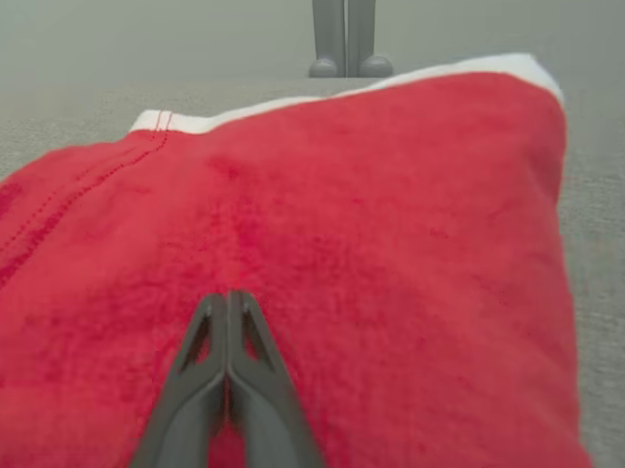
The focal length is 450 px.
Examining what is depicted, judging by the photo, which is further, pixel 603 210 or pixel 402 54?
pixel 402 54

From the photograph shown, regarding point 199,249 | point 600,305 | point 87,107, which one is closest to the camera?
point 199,249

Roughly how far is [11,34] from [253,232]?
31.59 inches

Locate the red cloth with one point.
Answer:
[356,190]

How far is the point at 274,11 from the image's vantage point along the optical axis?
59.0cm

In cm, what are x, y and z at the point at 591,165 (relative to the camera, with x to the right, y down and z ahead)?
(11.0, -2.7, 21.1)

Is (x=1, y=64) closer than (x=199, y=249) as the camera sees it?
No

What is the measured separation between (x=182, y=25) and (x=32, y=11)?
25.8 centimetres

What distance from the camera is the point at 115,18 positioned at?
0.629 metres

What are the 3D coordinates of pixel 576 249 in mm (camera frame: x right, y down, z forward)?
(87, 6, 173)

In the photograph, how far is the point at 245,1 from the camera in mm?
588

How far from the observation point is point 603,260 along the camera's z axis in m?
0.169

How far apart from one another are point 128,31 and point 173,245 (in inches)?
25.44

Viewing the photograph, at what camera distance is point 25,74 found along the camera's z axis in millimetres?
721

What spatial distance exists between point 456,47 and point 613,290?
1.598ft

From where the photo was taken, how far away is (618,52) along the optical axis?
1.807 feet

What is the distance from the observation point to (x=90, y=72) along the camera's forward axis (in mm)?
697

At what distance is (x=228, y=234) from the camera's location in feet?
0.399
